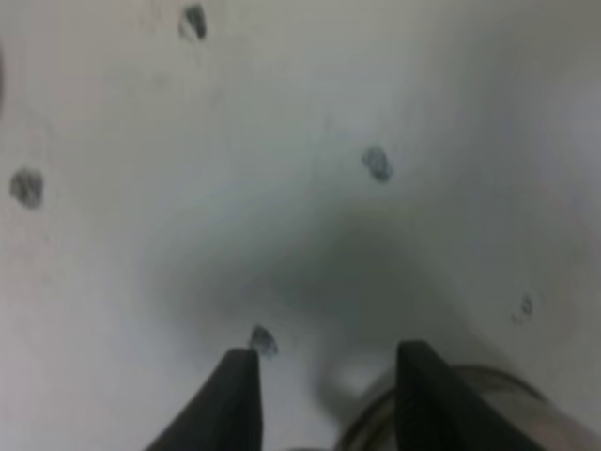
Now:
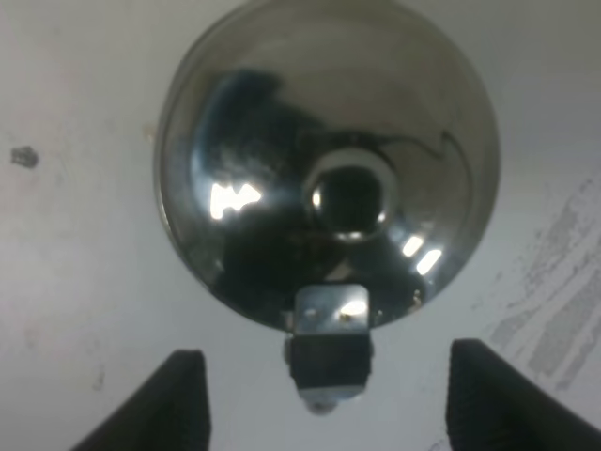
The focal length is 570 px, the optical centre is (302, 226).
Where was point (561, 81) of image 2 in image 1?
out of view
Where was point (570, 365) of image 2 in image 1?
out of view
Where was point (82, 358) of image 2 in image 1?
out of view
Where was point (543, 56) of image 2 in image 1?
out of view
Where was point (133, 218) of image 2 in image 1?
out of view
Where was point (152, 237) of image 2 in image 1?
out of view
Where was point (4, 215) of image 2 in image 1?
out of view
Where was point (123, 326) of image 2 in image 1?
out of view
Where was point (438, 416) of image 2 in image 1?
out of view
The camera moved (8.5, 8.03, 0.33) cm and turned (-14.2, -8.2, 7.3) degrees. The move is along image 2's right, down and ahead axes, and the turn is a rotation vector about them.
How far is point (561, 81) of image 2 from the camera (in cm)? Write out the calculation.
In image 1: out of view, so can't triangulate
Estimated depth ≈ 21.4 cm
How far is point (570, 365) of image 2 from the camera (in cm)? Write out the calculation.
In image 1: out of view, so can't triangulate
Estimated depth ≈ 24.0 cm
